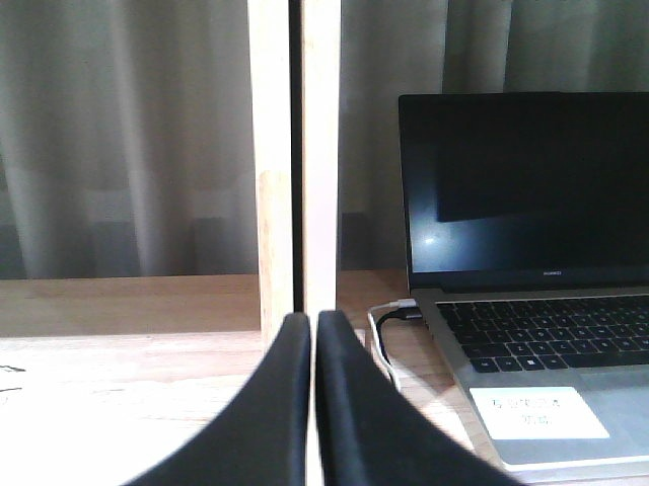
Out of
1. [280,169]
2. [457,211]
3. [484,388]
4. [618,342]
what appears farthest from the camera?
[457,211]

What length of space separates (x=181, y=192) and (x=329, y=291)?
1.423 ft

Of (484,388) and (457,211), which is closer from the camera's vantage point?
(484,388)

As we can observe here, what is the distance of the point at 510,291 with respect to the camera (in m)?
0.516

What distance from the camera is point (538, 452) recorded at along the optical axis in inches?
12.43

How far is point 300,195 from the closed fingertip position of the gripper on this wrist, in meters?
0.114

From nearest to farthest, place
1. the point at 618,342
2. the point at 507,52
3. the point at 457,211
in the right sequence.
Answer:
the point at 618,342 < the point at 457,211 < the point at 507,52

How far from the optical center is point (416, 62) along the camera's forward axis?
592 millimetres

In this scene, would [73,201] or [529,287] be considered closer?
[529,287]

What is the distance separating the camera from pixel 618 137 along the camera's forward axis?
53.7cm

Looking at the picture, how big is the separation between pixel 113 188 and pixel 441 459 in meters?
0.611

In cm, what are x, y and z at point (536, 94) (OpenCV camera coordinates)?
(23.6, -13.5, 53.9)

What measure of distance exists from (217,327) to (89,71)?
0.335m

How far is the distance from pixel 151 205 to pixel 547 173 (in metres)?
0.455

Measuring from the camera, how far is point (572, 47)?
1.977 feet

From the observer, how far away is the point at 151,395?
0.381 m

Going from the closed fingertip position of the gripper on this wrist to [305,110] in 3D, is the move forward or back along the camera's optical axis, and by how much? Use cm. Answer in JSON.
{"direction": "forward", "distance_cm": 9.8}

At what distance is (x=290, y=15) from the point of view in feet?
0.703

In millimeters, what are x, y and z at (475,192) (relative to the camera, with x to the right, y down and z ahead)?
(165, -30, 519)

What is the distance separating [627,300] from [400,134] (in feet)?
0.899

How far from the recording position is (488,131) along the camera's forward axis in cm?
52.7

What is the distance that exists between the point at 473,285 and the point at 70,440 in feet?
1.242

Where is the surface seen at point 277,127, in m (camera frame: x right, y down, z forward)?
(-0.016, -0.041, 0.219)

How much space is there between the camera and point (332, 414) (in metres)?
0.078

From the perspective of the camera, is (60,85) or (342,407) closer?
(342,407)

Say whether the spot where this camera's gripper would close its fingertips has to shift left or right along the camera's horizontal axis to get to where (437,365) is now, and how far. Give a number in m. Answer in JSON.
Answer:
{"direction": "right", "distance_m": 0.099}

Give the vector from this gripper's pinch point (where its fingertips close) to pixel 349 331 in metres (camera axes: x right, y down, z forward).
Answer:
(0.007, -0.007, -0.016)
